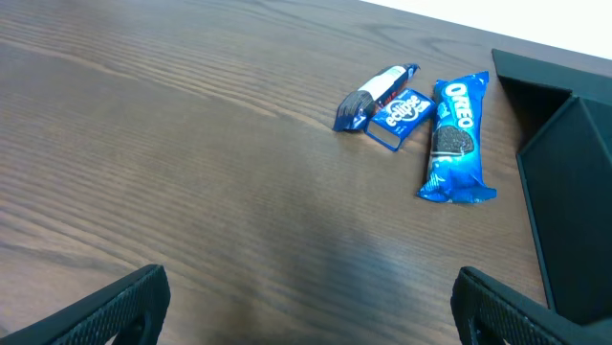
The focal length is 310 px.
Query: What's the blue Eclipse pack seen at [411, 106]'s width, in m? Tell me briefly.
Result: The breadth of the blue Eclipse pack seen at [411, 106] is about 0.035 m.
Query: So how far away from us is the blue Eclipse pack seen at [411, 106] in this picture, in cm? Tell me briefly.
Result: The distance between the lens and the blue Eclipse pack seen at [411, 106] is 31.8 cm.
